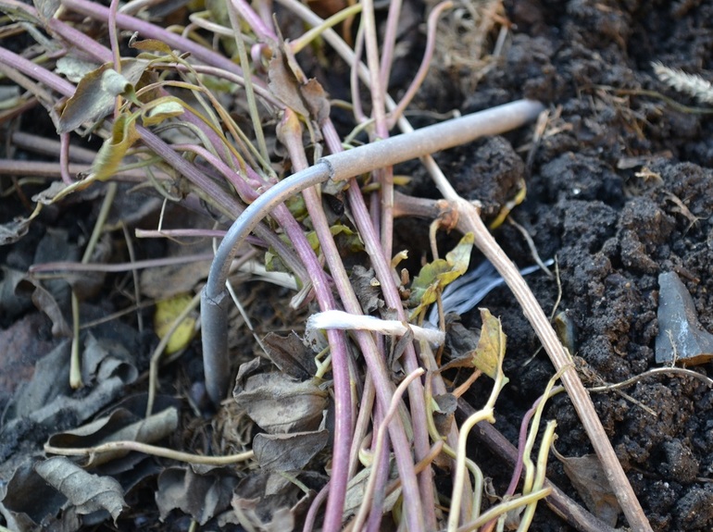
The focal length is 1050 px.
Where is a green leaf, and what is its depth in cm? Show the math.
Pixel: (441, 274)
Endpoints: (412, 315), (472, 234)
Span in pixels = sqrt((472 - 412)^2 + (315 - 234)^2) = 101 px
Physical span: about 4.0 cm
Depth = focal length * physical span / span in pixels = 1050 * 4.0 / 101 = 41.6 cm
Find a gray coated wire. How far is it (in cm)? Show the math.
Pixel: (320, 175)
Endpoints: (201, 311), (531, 100)
Span in pixels = sqrt((531 - 201)^2 + (311 - 100)^2) = 392 px
Physical span: about 15.8 cm
Depth = focal length * physical span / span in pixels = 1050 * 15.8 / 392 = 42.3 cm
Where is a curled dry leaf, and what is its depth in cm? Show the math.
Pixel: (118, 432)
Endpoints: (48, 444), (177, 420)
Span in pixels = sqrt((177 - 48)^2 + (444 - 420)^2) = 131 px
Physical span: about 5.4 cm
Depth = focal length * physical span / span in pixels = 1050 * 5.4 / 131 = 43.3 cm
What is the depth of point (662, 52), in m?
0.510
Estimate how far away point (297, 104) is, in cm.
42.7
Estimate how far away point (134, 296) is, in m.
0.481
